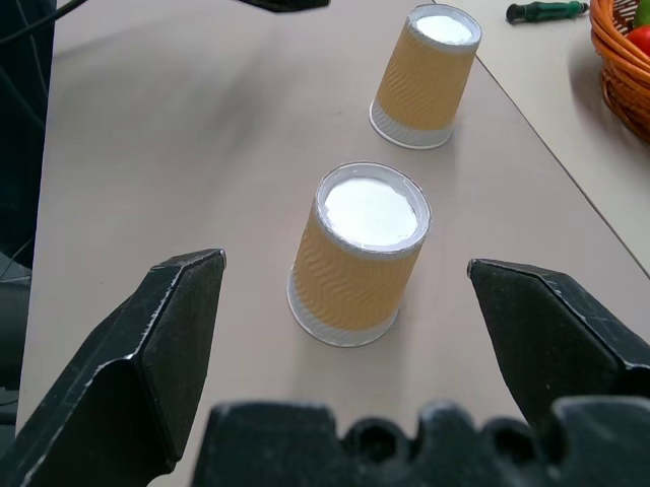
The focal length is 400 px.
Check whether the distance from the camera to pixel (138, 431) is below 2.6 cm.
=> no
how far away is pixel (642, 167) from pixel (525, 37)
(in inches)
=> Estimated: 7.9 in.
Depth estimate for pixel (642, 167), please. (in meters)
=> Pixel (642, 167) sits about 0.339 m away.
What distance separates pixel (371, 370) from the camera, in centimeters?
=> It's roughly 21.7 cm from the lens.
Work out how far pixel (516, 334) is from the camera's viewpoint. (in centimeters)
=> Looks like 8.3 cm.
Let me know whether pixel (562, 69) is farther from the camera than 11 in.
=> yes
